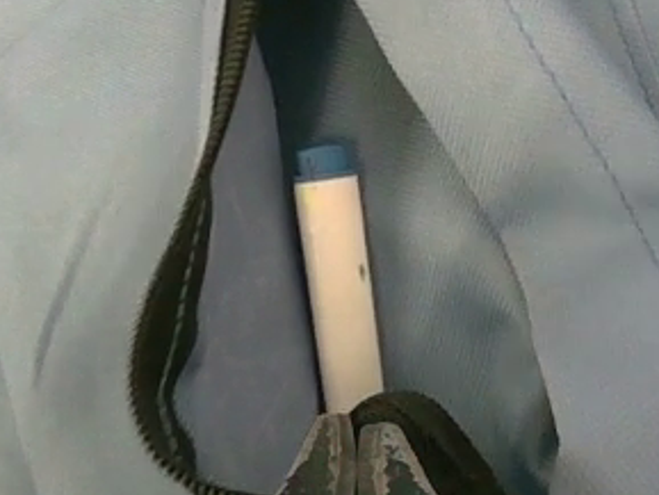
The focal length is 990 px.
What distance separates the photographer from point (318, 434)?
0.130 metres

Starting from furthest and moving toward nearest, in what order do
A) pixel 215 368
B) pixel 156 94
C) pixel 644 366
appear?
1. pixel 156 94
2. pixel 215 368
3. pixel 644 366

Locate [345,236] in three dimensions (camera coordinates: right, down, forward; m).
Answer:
(0.004, -0.002, 0.202)

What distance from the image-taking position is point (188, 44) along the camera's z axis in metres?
0.218

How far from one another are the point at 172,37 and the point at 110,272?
54 millimetres

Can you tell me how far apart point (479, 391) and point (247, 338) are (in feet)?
0.157

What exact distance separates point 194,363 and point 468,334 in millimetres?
54

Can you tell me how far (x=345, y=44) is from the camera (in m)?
0.209

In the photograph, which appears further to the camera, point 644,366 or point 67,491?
point 67,491

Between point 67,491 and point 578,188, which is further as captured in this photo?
point 67,491

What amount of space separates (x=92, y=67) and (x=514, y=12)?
113 millimetres

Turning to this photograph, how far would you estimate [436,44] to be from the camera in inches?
6.87

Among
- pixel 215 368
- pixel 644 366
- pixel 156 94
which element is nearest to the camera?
pixel 644 366

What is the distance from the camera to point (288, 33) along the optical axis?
0.707 feet

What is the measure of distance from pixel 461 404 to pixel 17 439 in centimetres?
12.2

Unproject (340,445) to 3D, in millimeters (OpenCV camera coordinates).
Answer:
(2, 26, 125)

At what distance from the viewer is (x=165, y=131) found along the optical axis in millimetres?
215

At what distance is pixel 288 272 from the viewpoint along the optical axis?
0.676 ft

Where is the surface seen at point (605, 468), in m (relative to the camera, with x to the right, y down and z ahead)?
(0.046, 0.037, 0.159)

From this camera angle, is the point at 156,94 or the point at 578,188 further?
the point at 156,94

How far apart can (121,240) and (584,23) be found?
11.0 cm

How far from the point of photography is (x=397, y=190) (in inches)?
7.98

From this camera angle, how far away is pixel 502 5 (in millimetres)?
172
